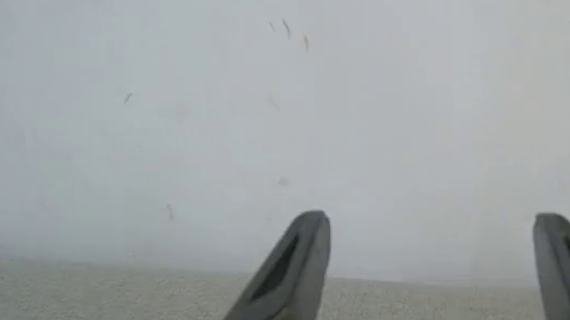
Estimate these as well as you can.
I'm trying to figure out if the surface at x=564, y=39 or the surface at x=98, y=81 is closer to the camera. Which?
The surface at x=564, y=39

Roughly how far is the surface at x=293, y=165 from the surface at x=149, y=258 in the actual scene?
Approx. 21.1 cm

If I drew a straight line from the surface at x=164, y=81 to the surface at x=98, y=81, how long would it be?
Approx. 6.7 cm

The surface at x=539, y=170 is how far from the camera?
Approx. 52.7 cm

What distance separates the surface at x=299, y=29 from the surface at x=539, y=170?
Approx. 28.6 cm

